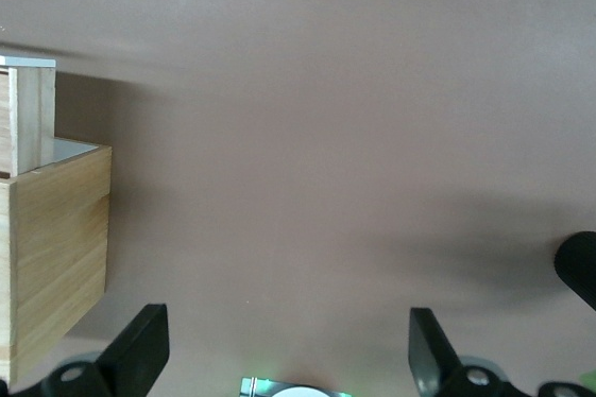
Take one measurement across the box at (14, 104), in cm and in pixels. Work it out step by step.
Actual span ≈ 12.7 cm
Endpoints: (13, 175), (16, 56)
Span in pixels = √((16 − 13)² + (175 − 56)²) = 119 px
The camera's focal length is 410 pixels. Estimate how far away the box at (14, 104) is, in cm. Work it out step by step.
Depth = focal length × actual span / span in pixels = 410 × 12.7 / 119 = 43.8 cm
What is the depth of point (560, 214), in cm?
62.6
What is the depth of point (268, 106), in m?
0.597
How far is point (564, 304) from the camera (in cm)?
66.2
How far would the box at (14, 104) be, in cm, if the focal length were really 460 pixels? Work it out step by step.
Depth = focal length × actual span / span in pixels = 460 × 12.7 / 119 = 49.1 cm
